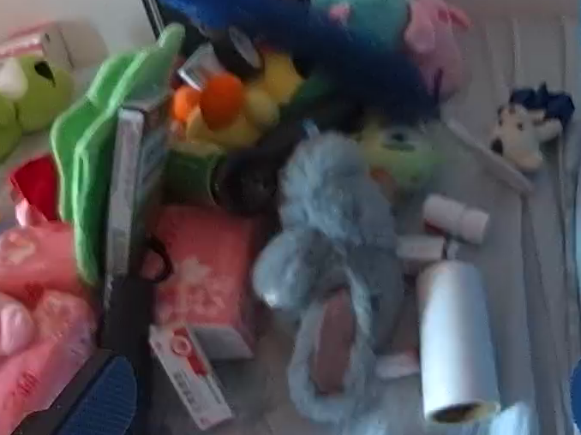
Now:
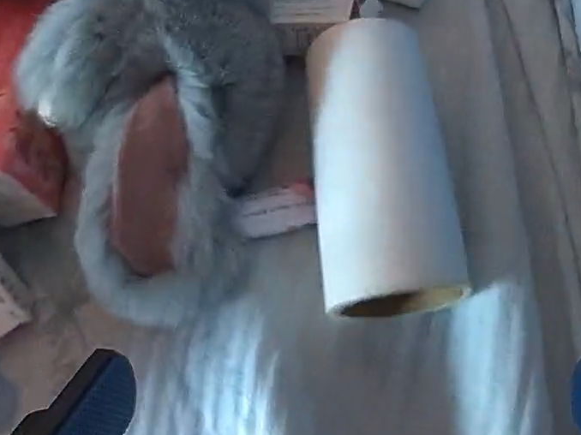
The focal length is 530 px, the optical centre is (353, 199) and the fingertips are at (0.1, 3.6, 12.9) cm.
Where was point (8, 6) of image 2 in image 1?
[218, 220]
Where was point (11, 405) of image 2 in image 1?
out of view
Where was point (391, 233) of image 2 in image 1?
[460, 374]
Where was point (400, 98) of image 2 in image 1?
[468, 306]
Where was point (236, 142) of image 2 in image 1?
[379, 326]
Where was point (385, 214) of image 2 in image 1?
[458, 363]
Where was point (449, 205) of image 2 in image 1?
[492, 362]
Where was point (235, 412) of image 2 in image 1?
out of view
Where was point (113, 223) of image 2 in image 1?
[314, 365]
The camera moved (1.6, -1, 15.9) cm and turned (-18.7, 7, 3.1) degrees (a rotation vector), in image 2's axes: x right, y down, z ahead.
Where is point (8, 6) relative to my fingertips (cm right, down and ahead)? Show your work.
In image 1: (218, 220)
Lens distortion: too large to triangulate
Depth by eye ≈ 20.3 cm
Right of the camera ≈ -16.7 cm
Down from the camera ≈ -9.3 cm
Offset = (right, down, depth) - fingertips = (-16.7, -9.3, 20.3) - (0.1, 3.6, 12.9) = (-16.8, -12.9, 7.4) cm
Between the fingers? no
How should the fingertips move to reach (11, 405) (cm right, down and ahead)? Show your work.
In image 1: out of view, so can't triangulate
Depth by eye ≈ 17.4 cm
Right of the camera ≈ -14.2 cm
Down from the camera ≈ 8.5 cm
Offset = (right, down, depth) - fingertips = (-14.2, 8.5, 17.4) - (0.1, 3.6, 12.9) = (-14.3, 4.9, 4.5) cm
Between the fingers? no
